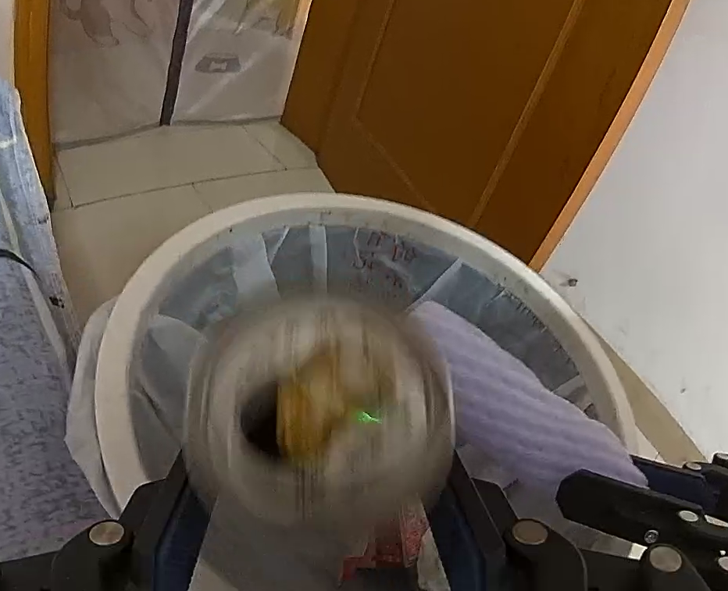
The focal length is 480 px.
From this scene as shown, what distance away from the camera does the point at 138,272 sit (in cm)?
18.3

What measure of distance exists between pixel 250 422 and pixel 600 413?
0.664ft

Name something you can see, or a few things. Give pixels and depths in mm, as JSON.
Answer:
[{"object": "open wooden door", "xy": [506, 1], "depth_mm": 673}]

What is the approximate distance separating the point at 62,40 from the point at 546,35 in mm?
1055

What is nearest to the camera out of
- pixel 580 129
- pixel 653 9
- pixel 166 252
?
pixel 166 252

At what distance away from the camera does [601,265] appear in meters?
1.029

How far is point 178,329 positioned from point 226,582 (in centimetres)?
12.3

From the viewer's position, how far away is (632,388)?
102.3 centimetres

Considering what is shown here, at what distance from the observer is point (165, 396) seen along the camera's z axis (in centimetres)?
19.0

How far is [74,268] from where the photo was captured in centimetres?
82.3

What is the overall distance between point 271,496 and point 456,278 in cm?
22.8

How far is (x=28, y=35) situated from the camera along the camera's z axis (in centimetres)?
61.3

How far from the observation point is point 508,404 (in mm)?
158

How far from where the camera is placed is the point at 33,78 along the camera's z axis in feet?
2.233

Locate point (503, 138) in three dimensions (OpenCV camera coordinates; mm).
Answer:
(230, -255, 731)

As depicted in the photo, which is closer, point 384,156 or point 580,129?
point 580,129

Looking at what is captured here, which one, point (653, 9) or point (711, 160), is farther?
point (711, 160)

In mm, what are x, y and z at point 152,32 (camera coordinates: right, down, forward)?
(-531, -695, 1028)
